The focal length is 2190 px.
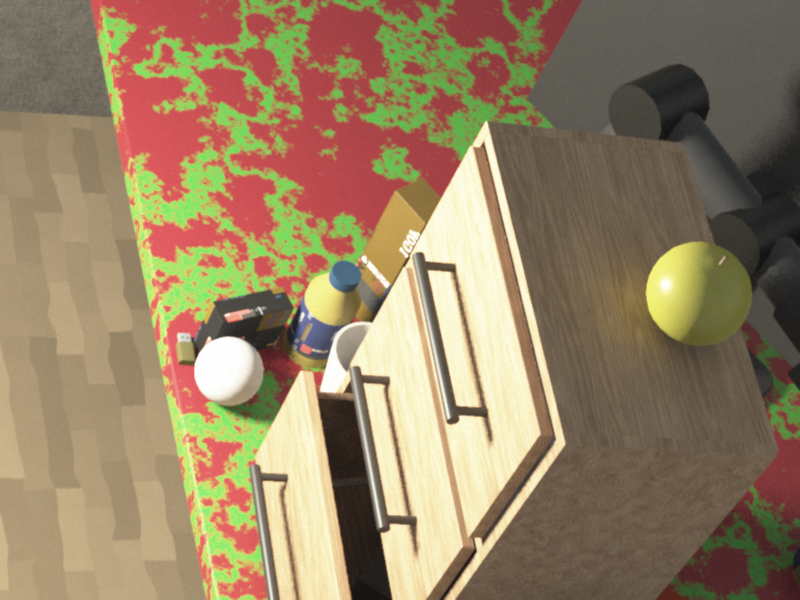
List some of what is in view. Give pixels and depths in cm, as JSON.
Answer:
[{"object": "ball", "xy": [229, 371], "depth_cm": 210.7}, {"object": "box", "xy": [393, 244], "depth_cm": 219.3}]

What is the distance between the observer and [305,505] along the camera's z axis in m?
1.966

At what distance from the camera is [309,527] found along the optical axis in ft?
6.403

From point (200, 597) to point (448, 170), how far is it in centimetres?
94.8

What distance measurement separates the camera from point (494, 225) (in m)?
1.736

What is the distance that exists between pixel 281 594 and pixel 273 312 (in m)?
0.298

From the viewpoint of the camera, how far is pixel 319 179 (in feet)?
7.822

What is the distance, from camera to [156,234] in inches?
88.92

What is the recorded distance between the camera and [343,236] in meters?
2.345

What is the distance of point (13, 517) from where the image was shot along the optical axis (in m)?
3.112

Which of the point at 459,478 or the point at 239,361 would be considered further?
the point at 239,361

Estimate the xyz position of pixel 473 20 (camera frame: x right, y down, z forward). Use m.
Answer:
(0.088, -0.335, 2.629)

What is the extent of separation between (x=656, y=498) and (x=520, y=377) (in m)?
0.147

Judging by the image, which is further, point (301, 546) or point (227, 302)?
point (227, 302)

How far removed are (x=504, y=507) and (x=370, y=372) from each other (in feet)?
0.965

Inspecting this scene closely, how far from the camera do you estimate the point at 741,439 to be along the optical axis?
65.70 inches

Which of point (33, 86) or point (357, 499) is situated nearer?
point (357, 499)

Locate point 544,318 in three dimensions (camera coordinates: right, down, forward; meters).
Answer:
(0.110, 0.014, 1.675)
